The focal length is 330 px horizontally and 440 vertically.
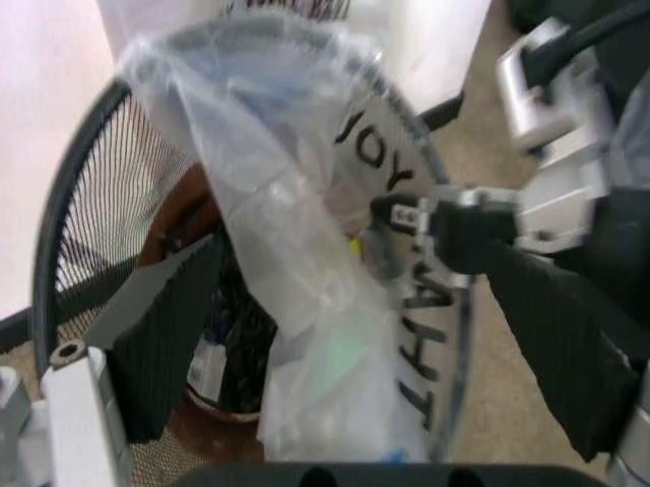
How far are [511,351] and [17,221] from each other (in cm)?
72.6

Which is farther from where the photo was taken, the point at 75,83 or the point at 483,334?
the point at 483,334

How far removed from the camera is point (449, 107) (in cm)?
76.7

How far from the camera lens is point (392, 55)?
1.893 ft

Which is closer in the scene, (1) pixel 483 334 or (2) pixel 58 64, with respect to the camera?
(2) pixel 58 64

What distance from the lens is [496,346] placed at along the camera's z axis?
554mm

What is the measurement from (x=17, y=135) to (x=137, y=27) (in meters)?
0.19

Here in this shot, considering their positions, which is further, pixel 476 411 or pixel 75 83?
pixel 476 411

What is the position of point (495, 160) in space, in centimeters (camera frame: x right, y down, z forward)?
(40.1, -14.8, 76.4)

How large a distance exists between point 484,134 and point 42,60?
0.83m

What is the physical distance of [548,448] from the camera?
1.594ft

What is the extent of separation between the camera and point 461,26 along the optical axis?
0.63 metres

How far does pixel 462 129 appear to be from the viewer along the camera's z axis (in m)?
0.80

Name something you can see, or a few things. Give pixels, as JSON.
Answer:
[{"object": "bag", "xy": [295, 264]}]

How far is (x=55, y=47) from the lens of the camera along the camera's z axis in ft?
1.07

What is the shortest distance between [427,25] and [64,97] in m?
0.55

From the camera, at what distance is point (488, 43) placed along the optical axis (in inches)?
38.45

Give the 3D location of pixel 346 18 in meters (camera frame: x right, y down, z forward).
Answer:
(0.030, -0.215, 0.414)
